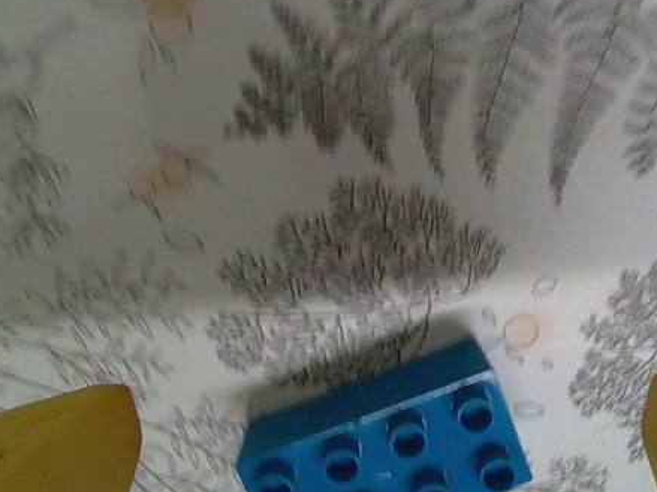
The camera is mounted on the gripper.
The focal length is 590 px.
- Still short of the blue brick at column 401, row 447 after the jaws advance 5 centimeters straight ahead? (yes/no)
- No
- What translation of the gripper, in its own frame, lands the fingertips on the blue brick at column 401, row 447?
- Right 0.3 centimeters, down 3.8 centimeters and forward 2.5 centimeters
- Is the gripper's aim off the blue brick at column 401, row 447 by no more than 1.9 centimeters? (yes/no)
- No
